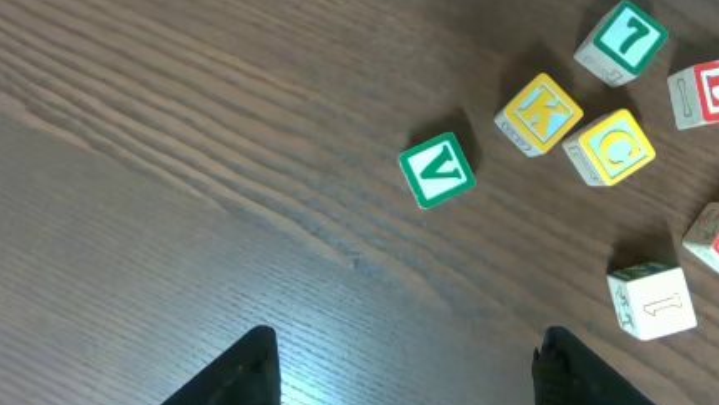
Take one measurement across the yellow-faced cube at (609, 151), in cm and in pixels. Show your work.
Actual size ≈ 3.2 cm
Opposite edges: (592, 122), (625, 177)
Apparent size = √((625 − 592)² + (177 − 122)²) = 64 px
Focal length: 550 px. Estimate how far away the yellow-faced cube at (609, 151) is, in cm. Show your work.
Depth = focal length × actual size / apparent size = 550 × 3.2 / 64 = 27.5 cm
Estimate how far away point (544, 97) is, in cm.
27.1
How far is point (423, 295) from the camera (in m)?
0.296
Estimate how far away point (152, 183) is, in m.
0.299
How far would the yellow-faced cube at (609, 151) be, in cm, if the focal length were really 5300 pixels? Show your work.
Depth = focal length × actual size / apparent size = 5300 × 3.2 / 64 = 265.0 cm
